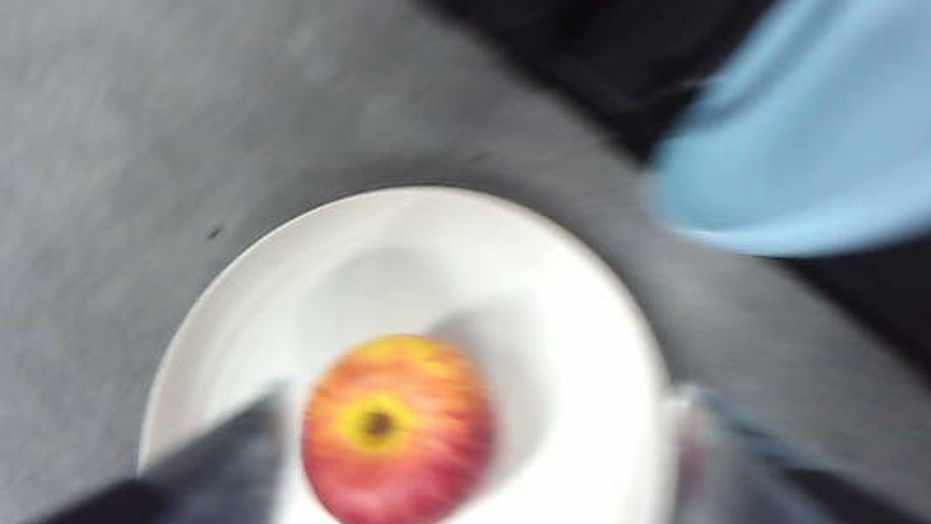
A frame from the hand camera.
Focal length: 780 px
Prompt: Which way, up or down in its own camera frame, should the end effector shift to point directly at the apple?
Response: Move down in the image.

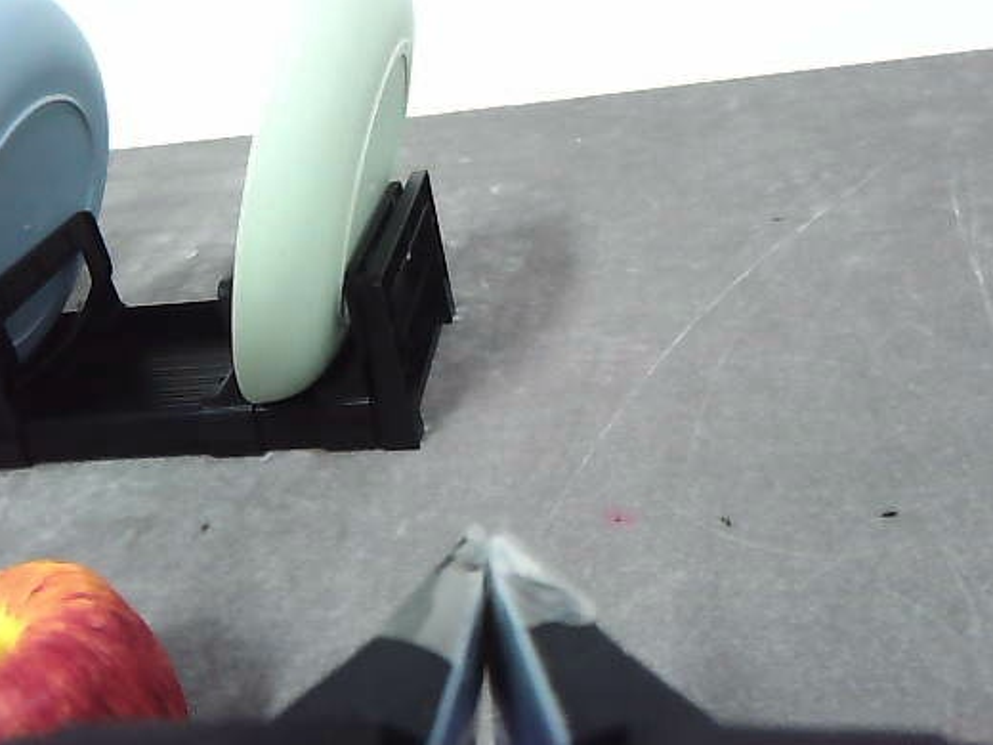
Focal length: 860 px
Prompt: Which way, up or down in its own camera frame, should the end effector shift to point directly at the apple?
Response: Move down in the image.

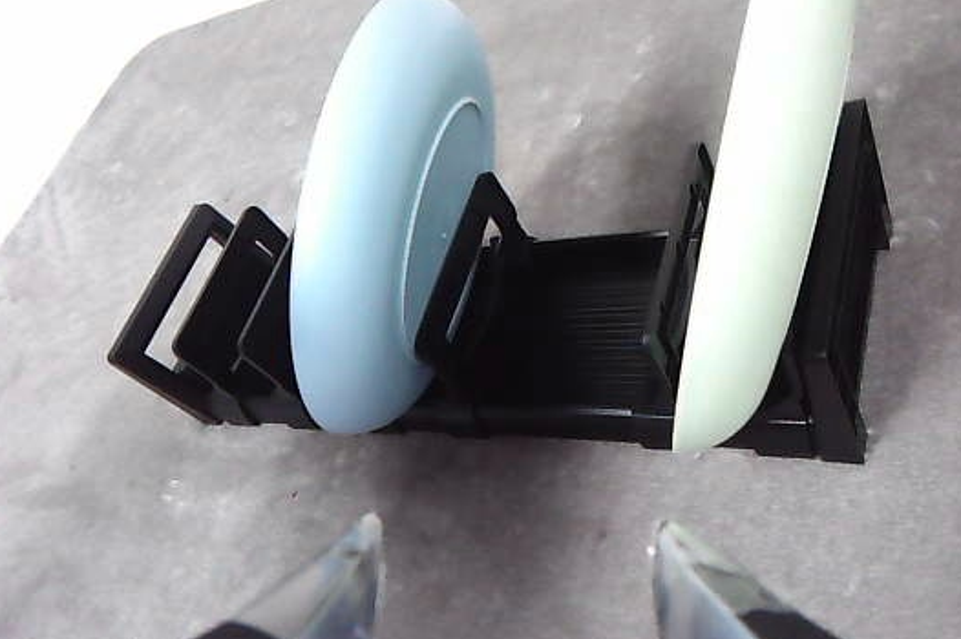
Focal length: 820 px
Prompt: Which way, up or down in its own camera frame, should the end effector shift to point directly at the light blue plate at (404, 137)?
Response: Move up in the image.

